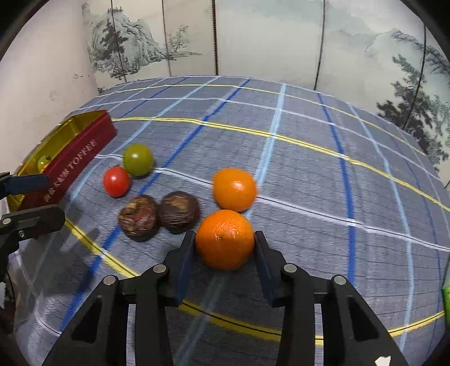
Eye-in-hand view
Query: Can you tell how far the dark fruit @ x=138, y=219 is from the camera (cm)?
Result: 12.1 centimetres
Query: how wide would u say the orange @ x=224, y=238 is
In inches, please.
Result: 1.4 inches
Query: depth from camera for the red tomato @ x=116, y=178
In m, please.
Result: 0.148 metres
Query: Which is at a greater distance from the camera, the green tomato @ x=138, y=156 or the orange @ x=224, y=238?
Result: The green tomato
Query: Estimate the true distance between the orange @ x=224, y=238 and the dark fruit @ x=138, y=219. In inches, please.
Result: 2.8 inches
